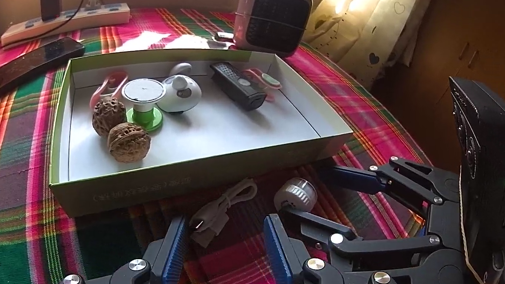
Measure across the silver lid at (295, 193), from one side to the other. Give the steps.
Physical span ≈ 2.1 cm
Edge pixels: (295, 208), (296, 177)
Span in pixels = √((296 - 295)² + (208 - 177)²) = 31 px
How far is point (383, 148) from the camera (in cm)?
26.9
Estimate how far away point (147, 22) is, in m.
0.344
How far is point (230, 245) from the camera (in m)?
0.135
